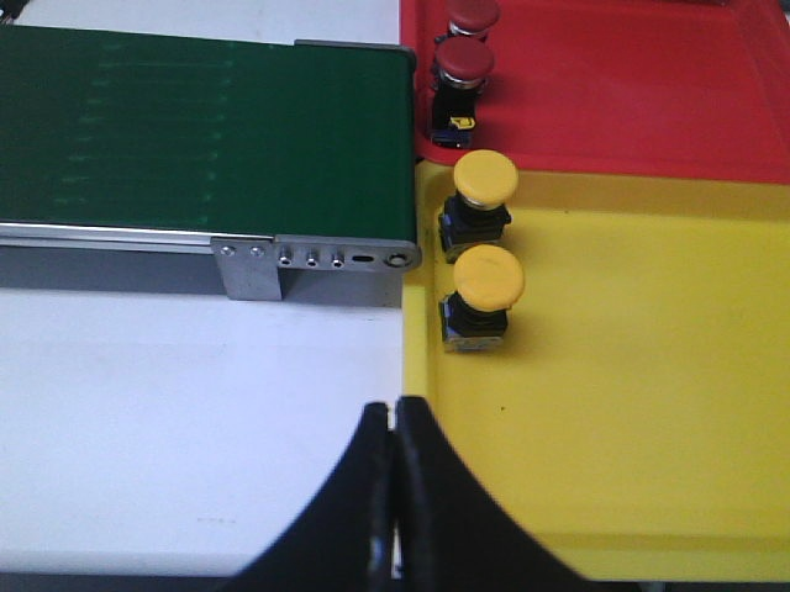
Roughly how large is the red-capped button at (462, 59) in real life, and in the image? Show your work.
Actual span ≈ 3.7 cm
Edges: (436, 59), (493, 59)
Span in pixels = 493 - 436 = 57 px
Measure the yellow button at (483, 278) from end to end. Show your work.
Actual span ≈ 3.6 cm
Edges: (454, 278), (523, 278)
Span in pixels = 523 - 454 = 69 px
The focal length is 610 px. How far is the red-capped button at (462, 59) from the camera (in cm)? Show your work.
Distance = focal length * actual span / span in pixels = 610 * 3.7 / 57 = 39.6 cm
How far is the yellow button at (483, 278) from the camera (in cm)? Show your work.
Distance = focal length * actual span / span in pixels = 610 * 3.6 / 69 = 31.8 cm
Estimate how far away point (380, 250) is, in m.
0.331
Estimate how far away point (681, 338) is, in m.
0.387
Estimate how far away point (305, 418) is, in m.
0.348
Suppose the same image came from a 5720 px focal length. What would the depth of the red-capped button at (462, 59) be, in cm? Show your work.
Distance = focal length * actual span / span in pixels = 5720 * 3.7 / 57 = 371.3 cm
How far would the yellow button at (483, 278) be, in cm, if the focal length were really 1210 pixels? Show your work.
Distance = focal length * actual span / span in pixels = 1210 * 3.6 / 69 = 63.1 cm
